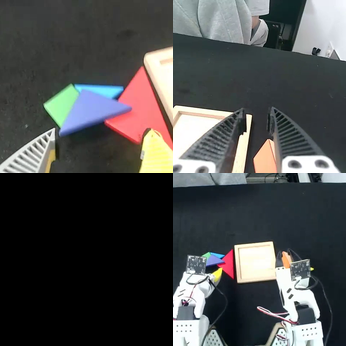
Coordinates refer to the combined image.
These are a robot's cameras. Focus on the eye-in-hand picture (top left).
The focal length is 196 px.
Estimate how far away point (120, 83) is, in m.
0.197
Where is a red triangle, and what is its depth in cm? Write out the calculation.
Position in the image: (142, 114)
Opposite edges: (110, 128), (159, 109)
Apparent size = sqrt((159 - 110)^2 + (128 - 109)^2) = 53 px
Physical size: about 4.7 cm
Depth = focal length * physical size / apparent size = 196 * 4.7 / 53 = 17.4 cm
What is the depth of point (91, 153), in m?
0.170
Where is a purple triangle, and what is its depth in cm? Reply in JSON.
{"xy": [91, 110], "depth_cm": 16.9}
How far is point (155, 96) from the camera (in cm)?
18.7
